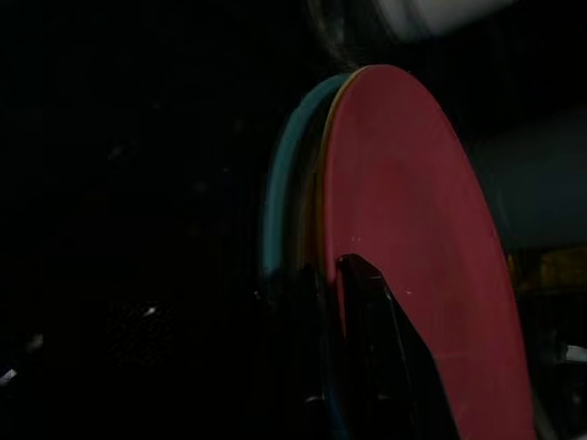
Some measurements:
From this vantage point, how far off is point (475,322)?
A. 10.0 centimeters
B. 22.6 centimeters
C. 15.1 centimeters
B. 22.6 centimeters
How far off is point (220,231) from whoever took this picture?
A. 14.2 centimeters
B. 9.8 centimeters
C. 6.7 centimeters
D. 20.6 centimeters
A. 14.2 centimeters
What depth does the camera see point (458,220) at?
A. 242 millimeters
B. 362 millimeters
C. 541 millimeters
A. 242 millimeters
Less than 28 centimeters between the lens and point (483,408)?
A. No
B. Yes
B. Yes
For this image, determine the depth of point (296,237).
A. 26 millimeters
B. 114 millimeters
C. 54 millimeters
B. 114 millimeters
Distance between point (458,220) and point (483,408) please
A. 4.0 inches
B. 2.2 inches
A. 4.0 inches
